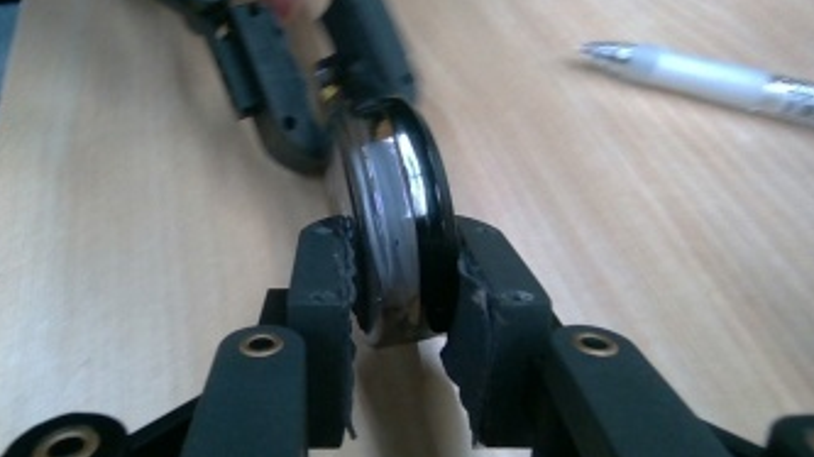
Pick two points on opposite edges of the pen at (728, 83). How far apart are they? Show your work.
True span ≈ 1.2 cm
Edges: (724, 102), (733, 64)
Apparent span = √((733 - 724)² + (102 - 64)²) = 39 px
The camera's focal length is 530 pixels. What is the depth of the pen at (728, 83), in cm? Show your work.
Distance = focal length · true span / apparent span = 530 · 1.2 / 39 = 16.3 cm
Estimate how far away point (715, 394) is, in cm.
11.3
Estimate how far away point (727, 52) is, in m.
0.180
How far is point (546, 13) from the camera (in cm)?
19.5
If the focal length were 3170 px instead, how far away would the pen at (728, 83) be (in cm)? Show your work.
Distance = focal length · true span / apparent span = 3170 · 1.2 / 39 = 97.5 cm
